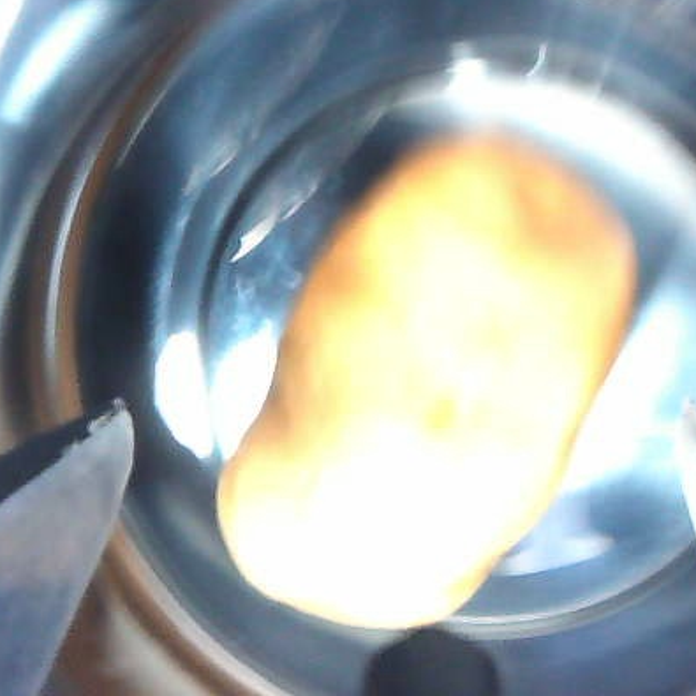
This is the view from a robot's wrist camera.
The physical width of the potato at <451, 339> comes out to 47 mm.
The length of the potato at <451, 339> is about 84 mm.
